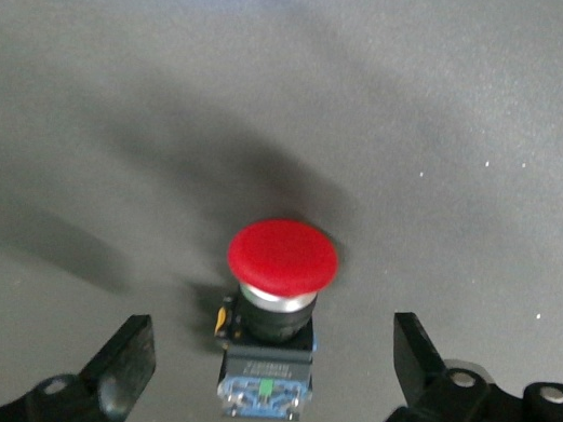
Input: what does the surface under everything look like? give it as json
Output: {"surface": "plain grey"}
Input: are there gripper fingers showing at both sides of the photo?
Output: yes, there's a dark finger at each side.
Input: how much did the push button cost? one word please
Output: unknown
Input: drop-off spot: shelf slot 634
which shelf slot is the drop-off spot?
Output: shelf slot 634
